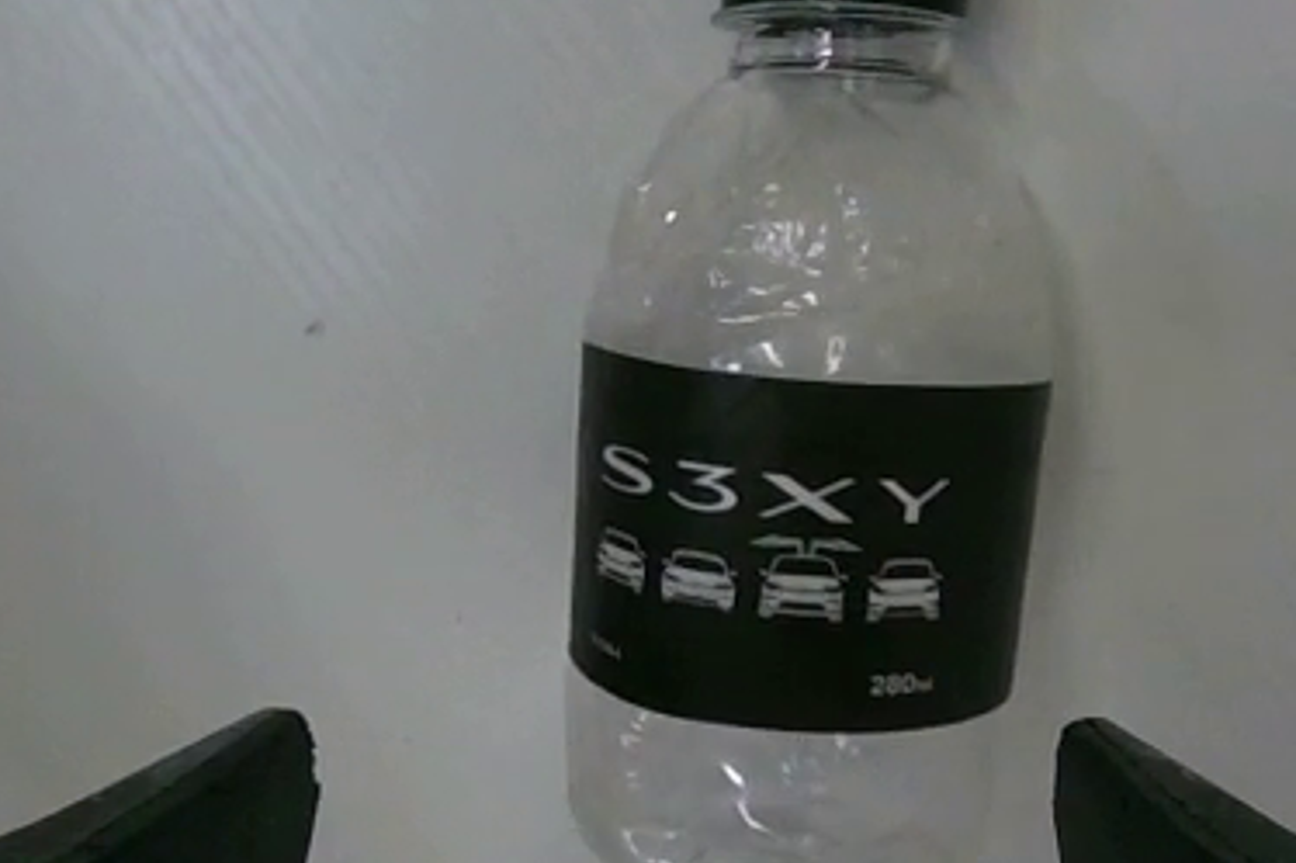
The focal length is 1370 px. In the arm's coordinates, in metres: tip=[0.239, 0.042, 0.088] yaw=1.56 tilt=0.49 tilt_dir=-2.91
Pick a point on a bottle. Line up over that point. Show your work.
Bottle: at (819, 327)
Going straight down, the gripper lands at: (700, 677)
Error right in the picture ≈ 0.013 m
Error up in the picture ≈ 0.041 m
Picture right, in the arm's axes = (cos(yaw), sin(yaw)) = (cos(1.56), sin(1.56)) = (0.011, 1.000)
Picture up, in the arm's axes = (-sin(yaw), cos(yaw)) = (-1.000, 0.011)
Move = error right × picture right + error up × picture up = 0.013 × (0.011, 1.000) + 0.041 × (-1.000, 0.011) = (-0.041, 0.013) m
Target = tip + move = (0.239, 0.042) + (-0.041, 0.013) = (0.198, 0.055) m
Distance to move = √((-0.041)² + 0.013²) = 0.043 m
Already lined up (within 0.02 m)? 0.043 ≥ 0.02, so no
